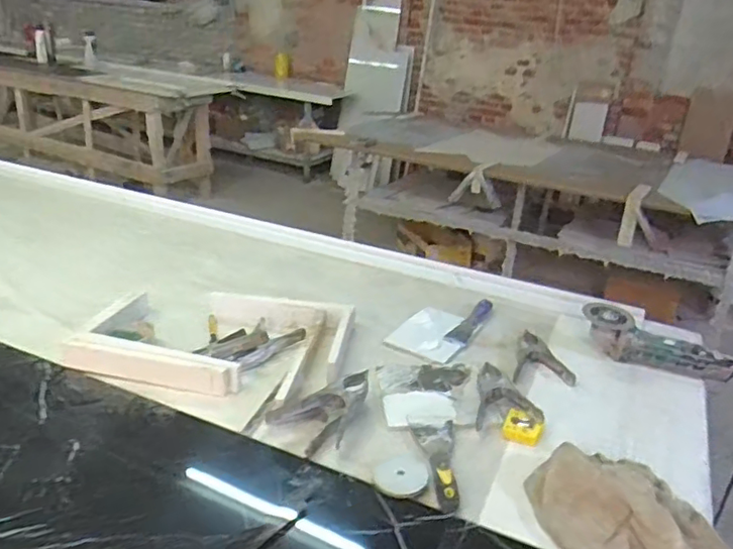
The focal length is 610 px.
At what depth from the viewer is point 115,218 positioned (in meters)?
1.745

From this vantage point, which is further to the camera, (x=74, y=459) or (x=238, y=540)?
(x=74, y=459)

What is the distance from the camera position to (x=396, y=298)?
4.575 ft

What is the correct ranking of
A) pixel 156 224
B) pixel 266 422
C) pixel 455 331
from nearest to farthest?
pixel 266 422, pixel 455 331, pixel 156 224

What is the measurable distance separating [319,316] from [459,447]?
0.423 meters

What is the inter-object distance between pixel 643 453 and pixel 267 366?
67.7 cm

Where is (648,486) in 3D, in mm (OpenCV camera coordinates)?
(377, 284, 814)

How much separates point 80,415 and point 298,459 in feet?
1.188

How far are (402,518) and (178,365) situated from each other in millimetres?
459

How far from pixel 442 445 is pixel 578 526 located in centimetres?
22.9

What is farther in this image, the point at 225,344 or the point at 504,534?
the point at 225,344

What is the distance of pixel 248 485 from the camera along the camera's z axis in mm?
847

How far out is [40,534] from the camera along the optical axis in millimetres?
766

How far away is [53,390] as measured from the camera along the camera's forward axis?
3.328 feet

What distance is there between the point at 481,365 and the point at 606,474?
0.353m

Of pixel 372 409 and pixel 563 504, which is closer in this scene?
pixel 563 504

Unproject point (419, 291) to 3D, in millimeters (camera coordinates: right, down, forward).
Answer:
(123, 39, 1409)

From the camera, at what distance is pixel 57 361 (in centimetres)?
108.1

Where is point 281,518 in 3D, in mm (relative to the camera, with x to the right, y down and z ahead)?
(-111, 318, 794)

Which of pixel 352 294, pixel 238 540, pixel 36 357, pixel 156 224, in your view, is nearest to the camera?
pixel 238 540

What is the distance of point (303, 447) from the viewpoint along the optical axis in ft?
3.029

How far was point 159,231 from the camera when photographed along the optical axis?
5.308 ft

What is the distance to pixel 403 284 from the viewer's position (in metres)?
1.433
